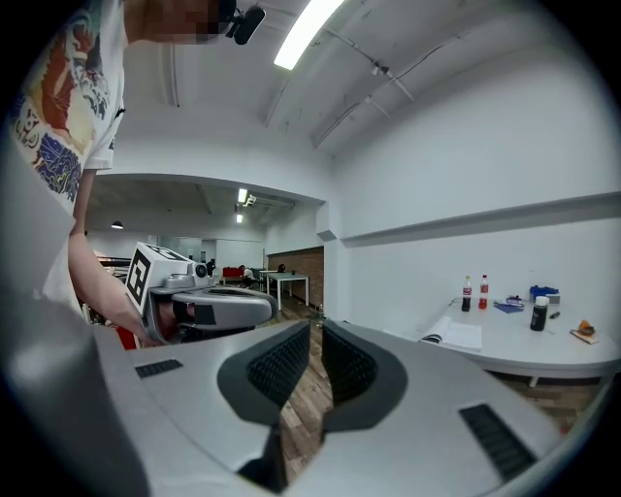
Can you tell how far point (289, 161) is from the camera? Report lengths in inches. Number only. 85.8
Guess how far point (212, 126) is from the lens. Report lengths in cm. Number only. 158.2
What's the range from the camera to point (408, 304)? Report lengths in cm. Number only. 145.9
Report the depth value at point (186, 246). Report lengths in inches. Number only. 193.4
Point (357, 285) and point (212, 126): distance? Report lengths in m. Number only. 3.338
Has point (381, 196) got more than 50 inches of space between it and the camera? Yes.
